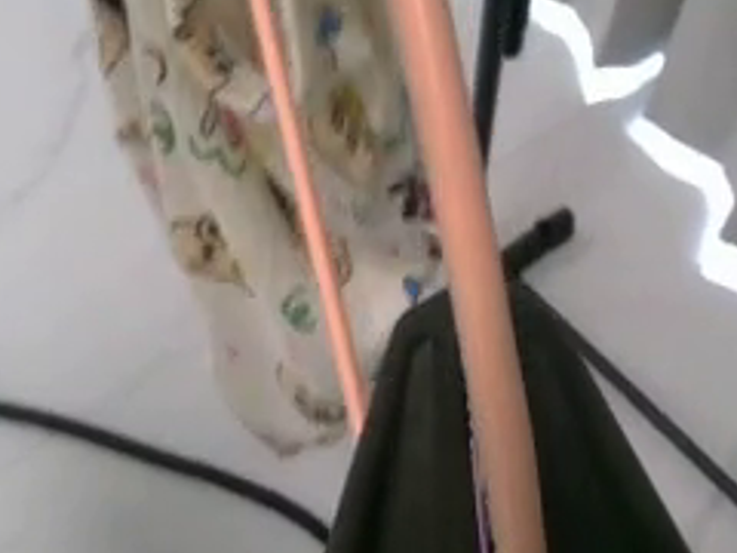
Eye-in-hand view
which of the point at [4, 133] and the point at [176, 440] does the camera see from farther away the point at [4, 133]
Judge whether the point at [16, 290] lies more than 240 cm away from the camera. (Y/N) N
Does the point at [692, 29] fall at a range of less than 70 cm from the camera? (Y/N) N
